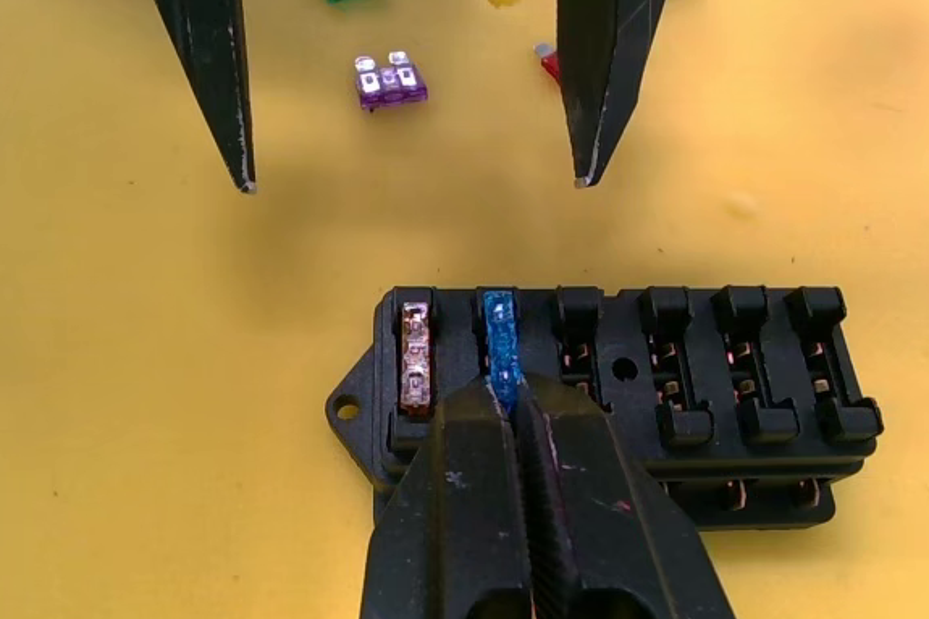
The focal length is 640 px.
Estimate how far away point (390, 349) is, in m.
0.121
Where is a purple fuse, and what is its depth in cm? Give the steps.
Pixel: (396, 84)
Endpoints: (358, 85), (417, 74)
Apparent span = √((417 − 358)² + (85 − 74)²) = 60 px
Actual span ≈ 1.7 cm
Distance from the camera = focal length × actual span ÷ apparent span = 640 × 1.7 ÷ 60 = 18.1 cm
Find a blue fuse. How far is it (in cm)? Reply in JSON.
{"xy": [501, 322], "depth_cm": 11.2}
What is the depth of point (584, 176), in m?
0.142
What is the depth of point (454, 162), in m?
0.171
